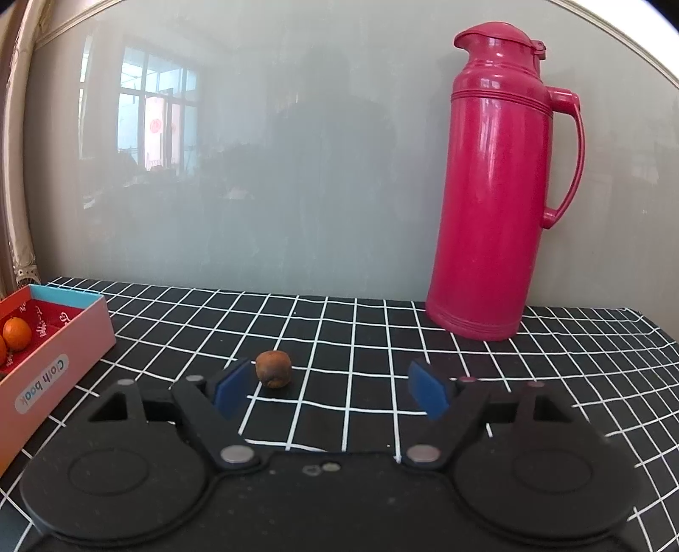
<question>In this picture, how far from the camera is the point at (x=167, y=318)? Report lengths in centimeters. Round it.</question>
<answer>Around 35 cm.</answer>
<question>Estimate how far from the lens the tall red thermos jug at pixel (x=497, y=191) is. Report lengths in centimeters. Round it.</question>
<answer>29 cm from the camera.</answer>
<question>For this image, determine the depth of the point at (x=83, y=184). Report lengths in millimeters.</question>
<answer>Somewhere near 415 mm.</answer>
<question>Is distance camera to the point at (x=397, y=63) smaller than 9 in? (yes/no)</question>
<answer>No</answer>
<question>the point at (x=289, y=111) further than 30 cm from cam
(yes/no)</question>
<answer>Yes</answer>
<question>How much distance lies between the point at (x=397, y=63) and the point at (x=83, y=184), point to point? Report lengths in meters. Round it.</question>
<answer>Estimated: 0.55 m.</answer>
